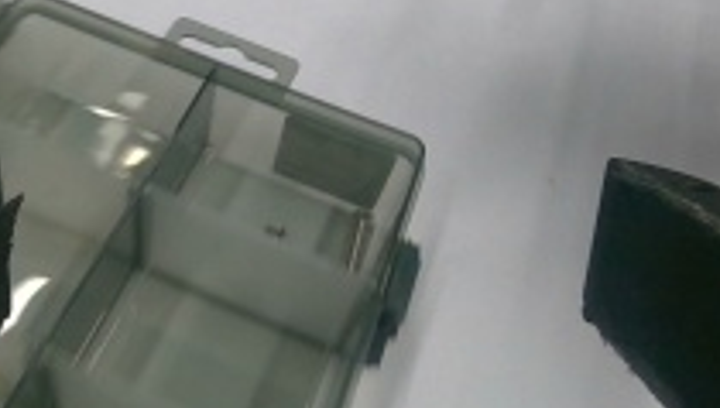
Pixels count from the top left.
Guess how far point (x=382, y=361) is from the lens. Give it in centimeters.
22.1 cm
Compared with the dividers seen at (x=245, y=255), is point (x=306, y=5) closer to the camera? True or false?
false
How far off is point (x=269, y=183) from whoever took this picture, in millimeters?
242 mm
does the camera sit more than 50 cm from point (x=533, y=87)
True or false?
false
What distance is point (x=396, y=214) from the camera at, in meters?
0.203 m
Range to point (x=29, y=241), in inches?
8.3 in
